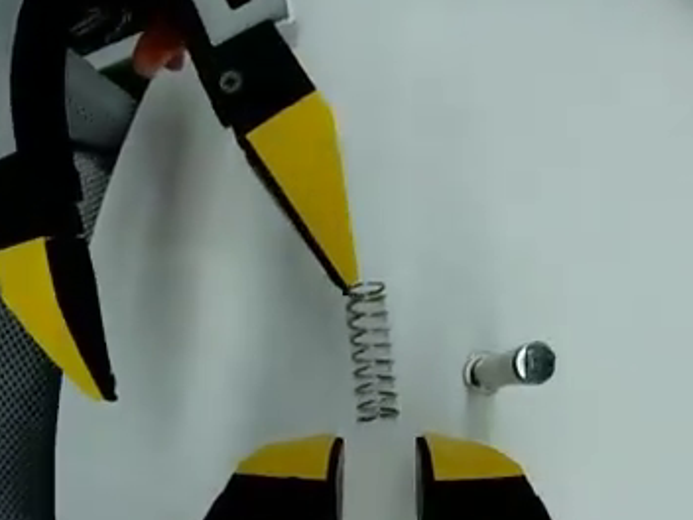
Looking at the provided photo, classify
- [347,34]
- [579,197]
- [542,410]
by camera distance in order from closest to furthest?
[542,410], [579,197], [347,34]

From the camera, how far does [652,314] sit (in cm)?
15.0

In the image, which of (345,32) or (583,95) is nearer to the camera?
(583,95)

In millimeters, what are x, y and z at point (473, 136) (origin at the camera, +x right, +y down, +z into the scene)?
(60, -59, 187)

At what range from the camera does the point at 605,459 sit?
0.13 metres

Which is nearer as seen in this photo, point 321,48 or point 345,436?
point 345,436

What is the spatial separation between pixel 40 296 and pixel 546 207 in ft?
0.63

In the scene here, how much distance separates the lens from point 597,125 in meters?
0.18

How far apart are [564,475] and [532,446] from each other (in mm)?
20

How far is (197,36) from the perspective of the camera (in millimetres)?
86

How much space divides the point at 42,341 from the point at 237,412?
8.5 centimetres

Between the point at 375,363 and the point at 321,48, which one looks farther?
the point at 321,48

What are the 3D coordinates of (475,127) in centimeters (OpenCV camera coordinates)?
(6.2, -6.5, 18.9)

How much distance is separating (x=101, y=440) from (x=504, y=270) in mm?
192

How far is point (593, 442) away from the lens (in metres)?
0.14

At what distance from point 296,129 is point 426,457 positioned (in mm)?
85

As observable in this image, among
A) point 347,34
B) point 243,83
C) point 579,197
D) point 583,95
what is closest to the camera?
point 243,83

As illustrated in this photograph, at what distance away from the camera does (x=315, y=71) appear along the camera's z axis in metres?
0.21

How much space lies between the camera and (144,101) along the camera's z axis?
0.705 feet

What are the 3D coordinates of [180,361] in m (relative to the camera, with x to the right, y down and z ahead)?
(-0.070, 0.042, 0.161)

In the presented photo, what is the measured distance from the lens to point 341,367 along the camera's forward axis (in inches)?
6.13

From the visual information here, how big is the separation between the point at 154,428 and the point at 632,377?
20.4cm

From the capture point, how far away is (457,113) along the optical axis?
192 millimetres
